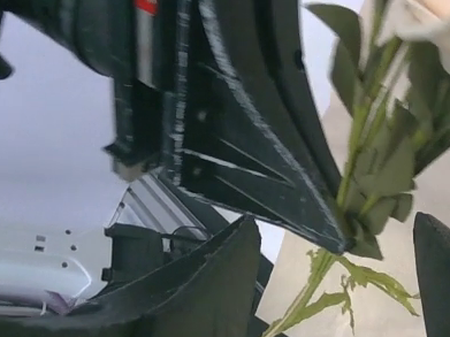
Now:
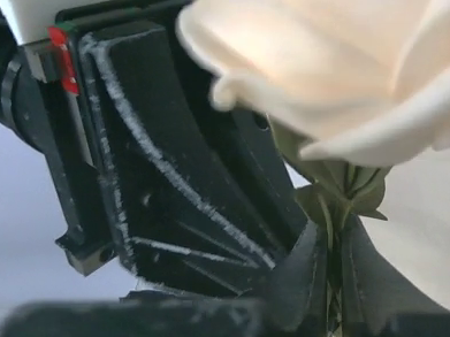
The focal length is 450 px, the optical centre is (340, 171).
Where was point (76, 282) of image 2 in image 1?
[51, 212]
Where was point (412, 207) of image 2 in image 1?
hidden
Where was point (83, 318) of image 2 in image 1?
on the gripper
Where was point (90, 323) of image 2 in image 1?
on the gripper
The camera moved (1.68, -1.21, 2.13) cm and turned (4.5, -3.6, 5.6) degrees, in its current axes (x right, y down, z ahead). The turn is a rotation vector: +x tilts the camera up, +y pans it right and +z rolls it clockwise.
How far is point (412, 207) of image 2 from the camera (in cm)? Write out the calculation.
Match in image 1: hidden, so can't triangulate
Depth by eye ≈ 43.1 cm
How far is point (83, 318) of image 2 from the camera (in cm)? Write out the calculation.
Match in image 1: it moves with the camera, so can't triangulate
Depth by eye ≈ 3.3 cm
